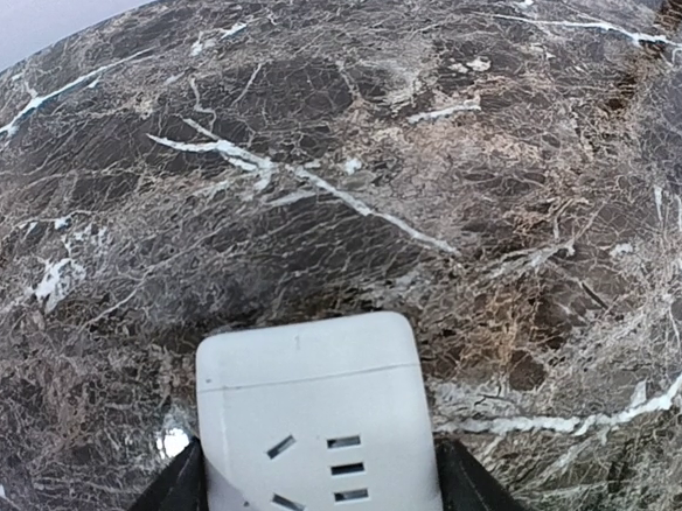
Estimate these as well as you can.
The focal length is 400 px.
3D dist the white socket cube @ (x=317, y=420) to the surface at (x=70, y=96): 10.6 inches.
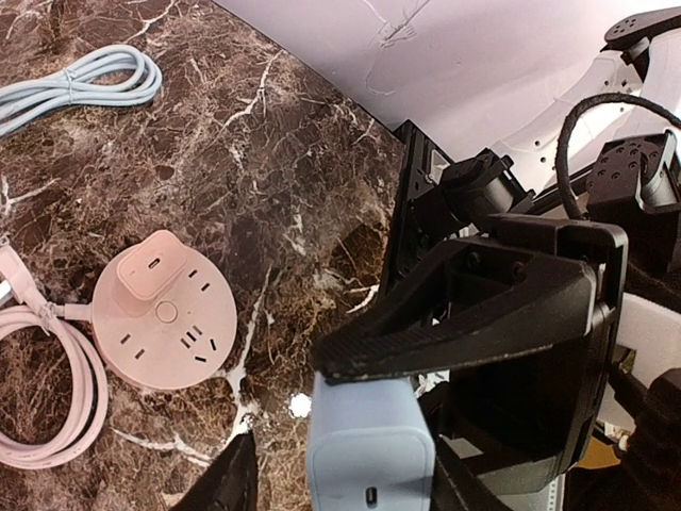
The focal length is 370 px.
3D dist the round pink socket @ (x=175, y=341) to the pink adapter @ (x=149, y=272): 2.2 inches.
